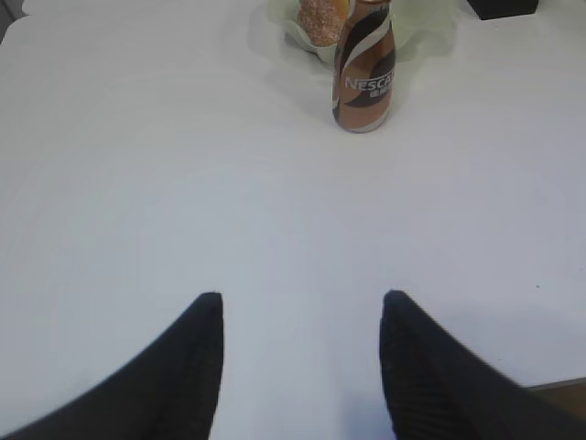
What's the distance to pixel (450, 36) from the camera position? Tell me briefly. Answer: Measured from the camera, pixel (450, 36) is 55.3 cm away.
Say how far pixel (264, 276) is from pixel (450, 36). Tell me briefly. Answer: Straight-line distance, pixel (264, 276) to pixel (450, 36): 38.9 cm.
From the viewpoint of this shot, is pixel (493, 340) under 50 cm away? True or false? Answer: true
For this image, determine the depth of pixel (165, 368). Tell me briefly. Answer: By my estimate, pixel (165, 368) is 8.1 cm from the camera.
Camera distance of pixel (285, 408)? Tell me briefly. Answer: The image puts pixel (285, 408) at a depth of 30.7 cm.
